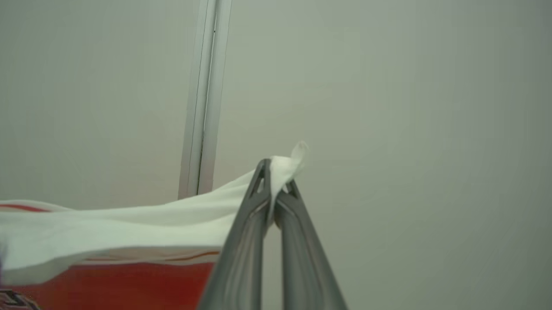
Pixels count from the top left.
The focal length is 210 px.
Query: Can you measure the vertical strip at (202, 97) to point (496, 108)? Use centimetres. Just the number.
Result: 65.8
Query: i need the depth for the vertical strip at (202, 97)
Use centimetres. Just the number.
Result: 47.4
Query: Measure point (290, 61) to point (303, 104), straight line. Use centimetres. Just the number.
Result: 10.4
